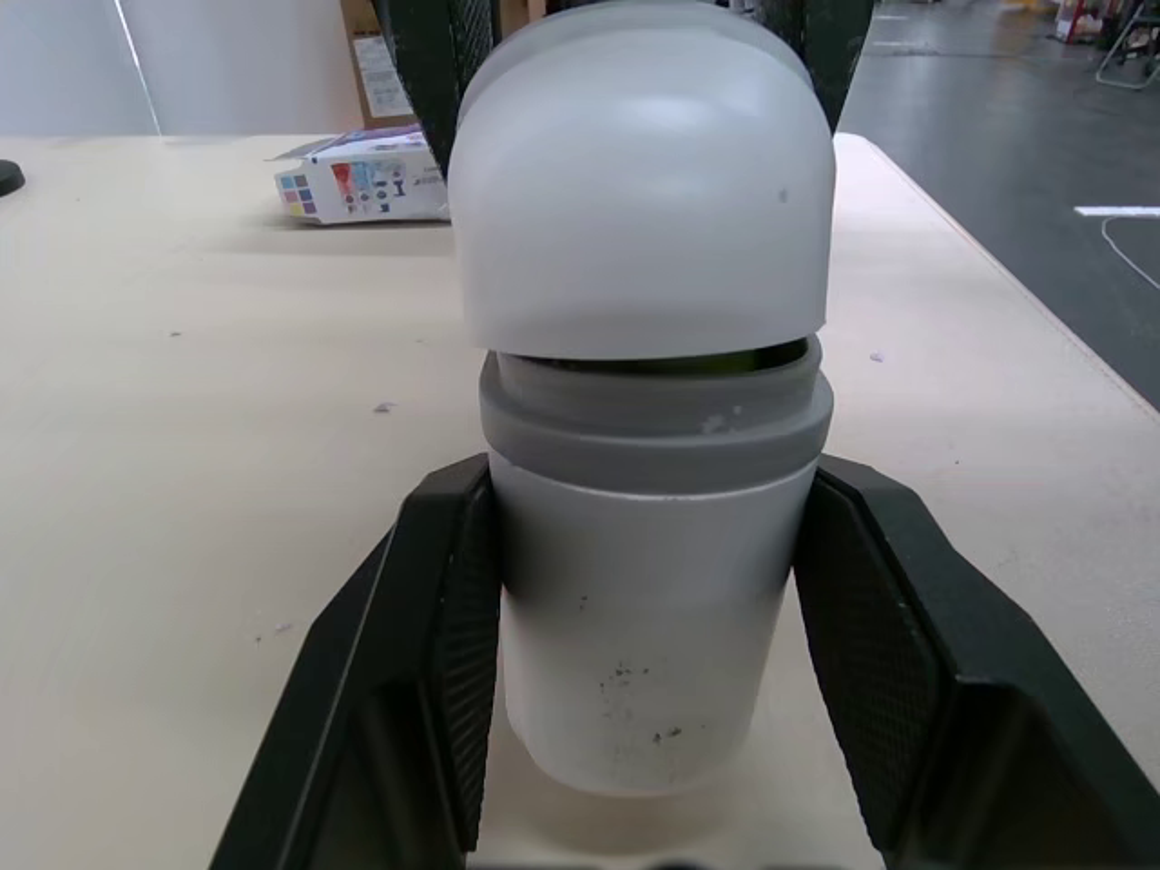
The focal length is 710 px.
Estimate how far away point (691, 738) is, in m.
0.092
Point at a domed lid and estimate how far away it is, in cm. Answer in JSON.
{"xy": [642, 180], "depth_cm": 6.6}
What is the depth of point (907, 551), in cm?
6.9
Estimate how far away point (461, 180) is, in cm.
7.4
